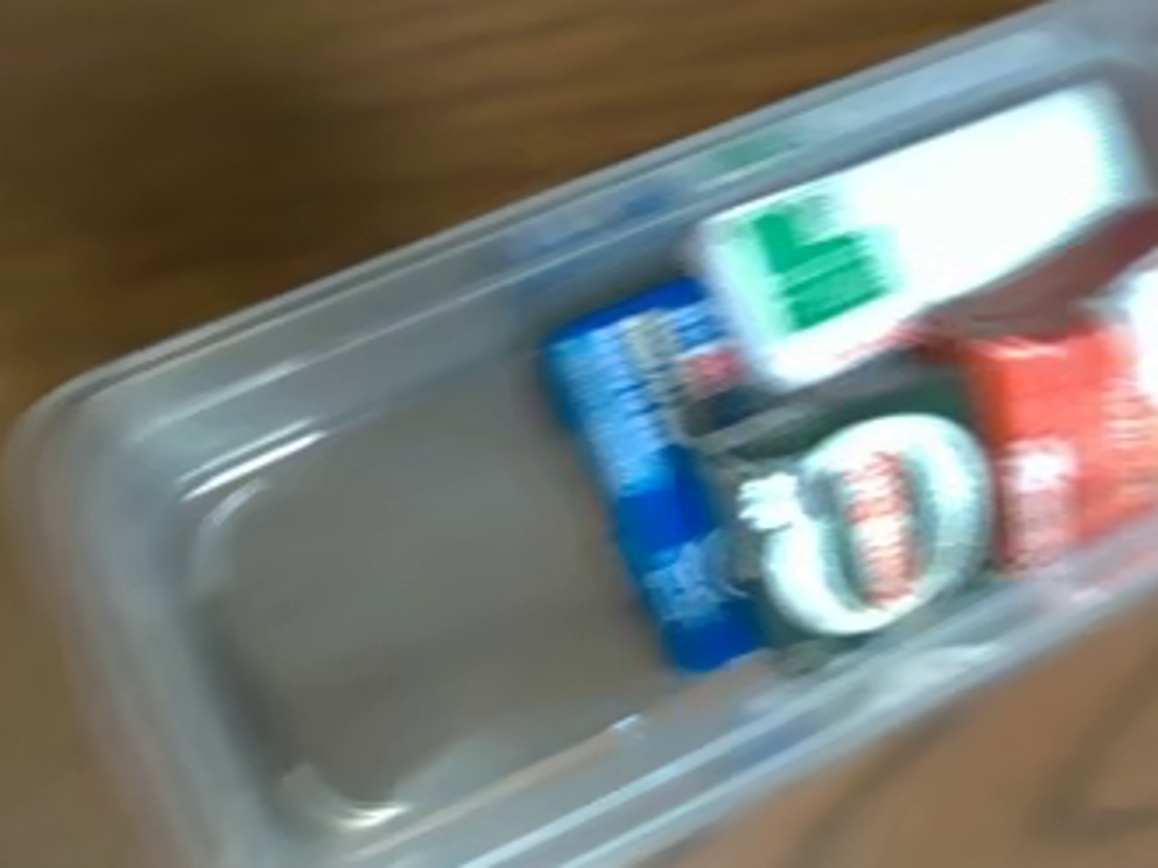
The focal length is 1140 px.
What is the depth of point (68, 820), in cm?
30.5
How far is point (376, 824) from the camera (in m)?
0.32
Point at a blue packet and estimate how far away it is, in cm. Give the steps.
Location: (641, 365)
Edge pixels: (615, 307), (758, 646)
Size in the image = √((758 - 615)² + (646 - 307)²) = 368 px
True size ≈ 9.9 cm
Depth = focal length · true size / size in the image = 1140 · 9.9 / 368 = 30.7 cm
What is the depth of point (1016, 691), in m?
0.35
